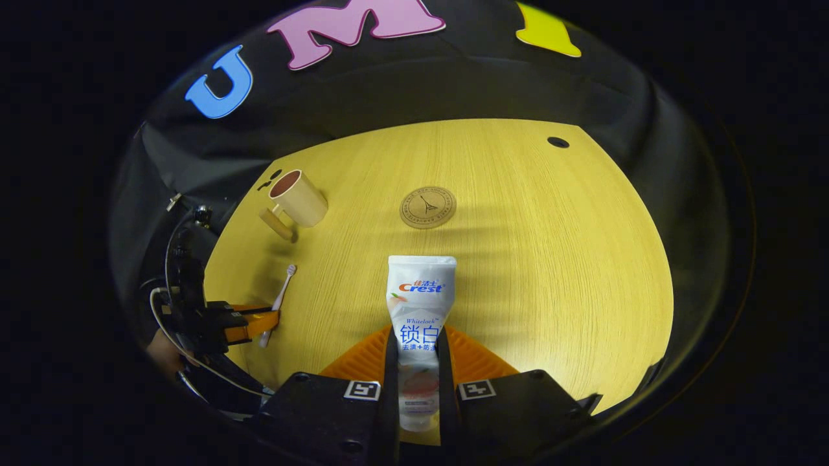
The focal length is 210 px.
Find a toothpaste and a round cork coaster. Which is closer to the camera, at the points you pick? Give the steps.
Toothpaste: pixel (421, 274), depth ≈ 14.3 cm
Round cork coaster: pixel (427, 206), depth ≈ 34.8 cm
Compare the depths: 14.3 < 34.8
Closer: toothpaste
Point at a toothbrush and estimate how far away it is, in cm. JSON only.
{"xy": [292, 267], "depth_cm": 33.2}
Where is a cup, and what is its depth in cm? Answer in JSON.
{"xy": [295, 195], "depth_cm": 31.1}
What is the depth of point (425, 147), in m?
0.454
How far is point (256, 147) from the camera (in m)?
0.546
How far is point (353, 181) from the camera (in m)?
0.445
